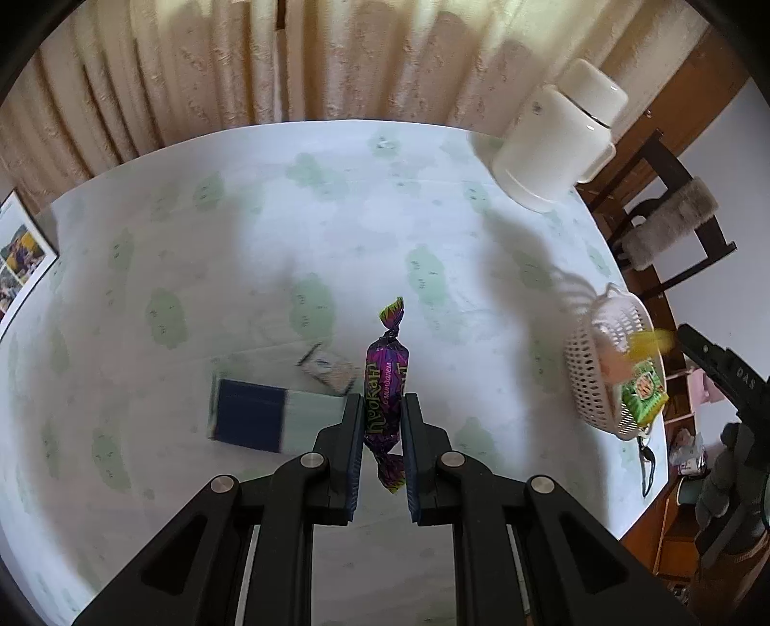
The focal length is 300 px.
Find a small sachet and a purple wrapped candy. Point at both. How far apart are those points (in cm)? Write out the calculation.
Small sachet: at (330, 369), depth ≈ 24.1 cm
Purple wrapped candy: at (386, 385), depth ≈ 11.7 cm
Difference in the image plane ≈ 4.7 cm
Depth difference = 24.1 − 11.7 = 12.4 cm
Total distance = √(difference in the image plane² + depth difference²) = √(4.7² + 12.4²) = 13.3 cm
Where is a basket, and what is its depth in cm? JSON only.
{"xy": [597, 385], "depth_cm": 23.7}
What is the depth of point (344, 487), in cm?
6.9
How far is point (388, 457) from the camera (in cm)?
12.4
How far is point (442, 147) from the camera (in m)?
0.390
